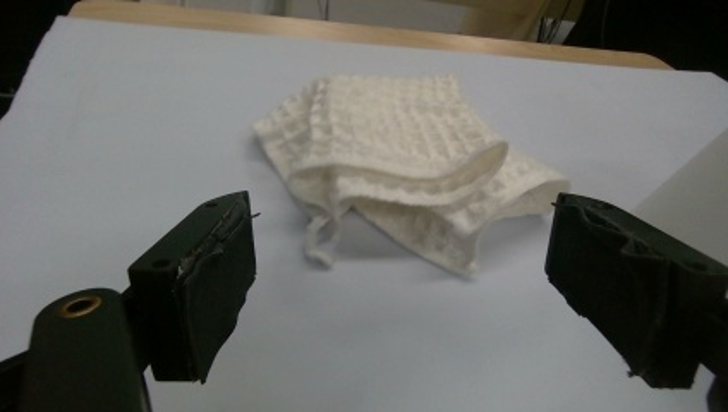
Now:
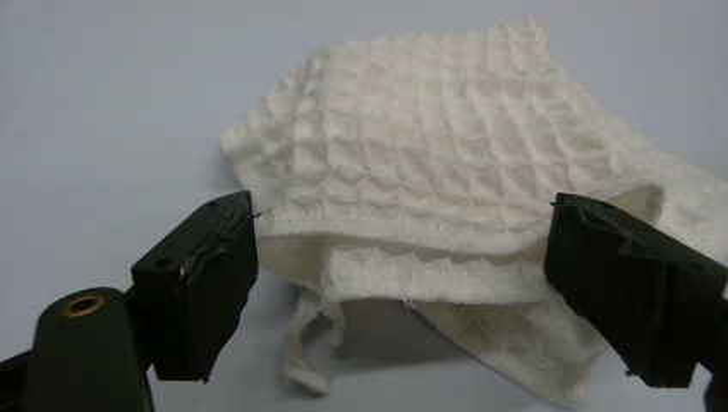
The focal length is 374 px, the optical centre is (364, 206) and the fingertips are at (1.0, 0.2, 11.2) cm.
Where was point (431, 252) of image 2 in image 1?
[391, 180]
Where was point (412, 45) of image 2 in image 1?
[377, 82]
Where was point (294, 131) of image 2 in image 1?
[310, 120]
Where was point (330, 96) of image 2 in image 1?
[331, 102]
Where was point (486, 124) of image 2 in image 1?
[421, 126]
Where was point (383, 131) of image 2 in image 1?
[363, 122]
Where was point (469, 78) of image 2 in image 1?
[411, 104]
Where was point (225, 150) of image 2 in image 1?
[259, 133]
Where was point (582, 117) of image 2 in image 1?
[473, 125]
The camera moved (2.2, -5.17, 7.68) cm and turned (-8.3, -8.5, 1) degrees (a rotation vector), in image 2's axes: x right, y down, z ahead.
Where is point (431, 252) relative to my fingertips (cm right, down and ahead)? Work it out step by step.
Same point in image 1: (391, 180)
Lens distortion: small
With the camera's turn undone = (391, 180) rotated by (8.3, 8.5, -1) degrees = (448, 122)
Parallax in y = 122 - 252 = -130 px
Pixels from centre = 122 - 206 = -84 px
Depth = (focal length * move down - pixels from centre * move ahead) / parallax = (374 * (-5.17) - (-84) * 7.68) / (-130) = (-1933.58 - (-645.12)) / (-130) = -1288.46 / (-130) = 9.9 cm
Right of the camera = (x - centre x) * depth / focal length = (431 - 364) * 9.9 / 374 = 1.8 cm
Down from the camera = (y - centre y) * depth / focal length = (252 - 206) * 9.9 / 374 = 1.2 cm
Offset = (right, down, depth) - fingertips = (1.8, 1.2, 9.9) - (1.0, 0.2, 11.2) = (0.8, 1.0, -1.3) cm
Between the fingers? yes
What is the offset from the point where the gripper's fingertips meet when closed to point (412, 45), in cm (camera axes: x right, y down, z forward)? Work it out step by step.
Same point in image 1: (377, 82)
Lens distortion: small
With the camera's turn undone = (377, 82) rotated by (8.3, 8.5, -1) degrees = (433, 15)
Parallax in y = 15 - 45 = -30 px
Pixels from centre = 15 - 206 = -191 px
Depth = (focal length * move down - pixels from centre * move ahead) / parallax = (374 * (-5.17) - (-191) * 7.68) / (-30) = (-1933.58 - (-1466.88)) / (-30) = -466.7 / (-30) = 15.6 cm
Right of the camera = (x - centre x) * depth / focal length = (412 - 364) * 15.6 / 374 = 2.0 cm
Down from the camera = (y - centre y) * depth / focal length = (45 - 206) * 15.6 / 374 = -6.7 cm
Offset = (right, down, depth) - fingertips = (2.0, -6.7, 15.6) - (1.0, 0.2, 11.2) = (1.0, -6.9, 4.4) cm
Between the fingers? no
